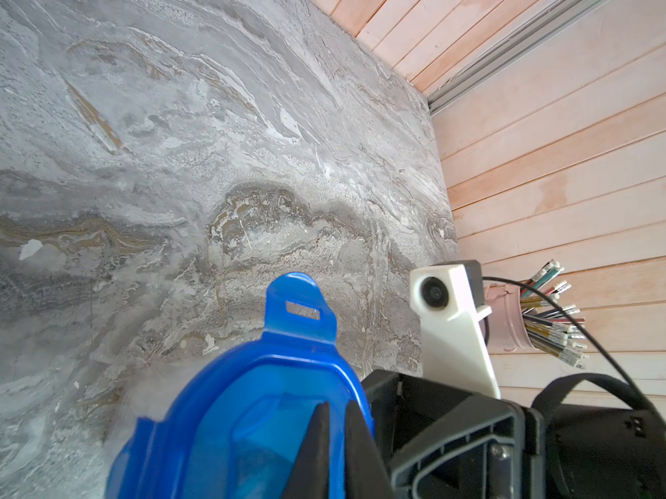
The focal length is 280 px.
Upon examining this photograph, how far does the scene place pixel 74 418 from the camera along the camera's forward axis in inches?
6.21

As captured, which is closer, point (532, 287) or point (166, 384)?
point (166, 384)

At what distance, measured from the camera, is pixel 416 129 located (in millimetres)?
559

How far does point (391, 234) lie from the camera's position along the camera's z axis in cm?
41.2

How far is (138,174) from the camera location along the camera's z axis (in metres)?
0.210

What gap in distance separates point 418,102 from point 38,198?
2.012 ft

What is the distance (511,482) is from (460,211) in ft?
1.930

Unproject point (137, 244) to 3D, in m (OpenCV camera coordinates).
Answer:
(-0.137, -0.003, 0.199)

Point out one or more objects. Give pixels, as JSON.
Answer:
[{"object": "blue lid", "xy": [246, 411]}]

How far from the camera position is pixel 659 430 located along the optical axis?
0.444 feet

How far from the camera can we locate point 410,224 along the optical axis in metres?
0.455

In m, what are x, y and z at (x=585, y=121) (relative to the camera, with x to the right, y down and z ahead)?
(0.449, -0.212, 0.495)

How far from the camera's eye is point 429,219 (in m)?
0.508

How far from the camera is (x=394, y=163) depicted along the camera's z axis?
1.534ft

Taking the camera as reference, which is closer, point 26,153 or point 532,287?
point 26,153

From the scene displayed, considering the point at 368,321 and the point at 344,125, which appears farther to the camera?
the point at 344,125

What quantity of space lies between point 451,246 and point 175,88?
0.489 metres

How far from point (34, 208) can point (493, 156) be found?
0.692 meters
